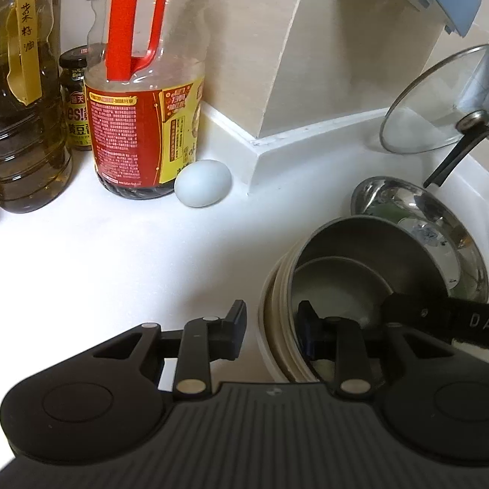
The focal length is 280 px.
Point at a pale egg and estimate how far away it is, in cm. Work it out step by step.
Position in the image: (204, 182)
Edge pixels: (195, 162), (210, 205)
Size in pixels = √((210 - 195)² + (205 - 162)²) = 46 px
Physical size ≈ 4.4 cm
Depth = focal length × physical size / size in pixels = 280 × 4.4 / 46 = 26.8 cm
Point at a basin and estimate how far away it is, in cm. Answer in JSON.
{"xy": [465, 241], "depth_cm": 31.9}
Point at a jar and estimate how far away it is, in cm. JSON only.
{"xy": [76, 102], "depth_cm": 22.3}
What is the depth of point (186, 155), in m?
0.249
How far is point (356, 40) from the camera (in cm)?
24.5
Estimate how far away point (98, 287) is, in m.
0.194
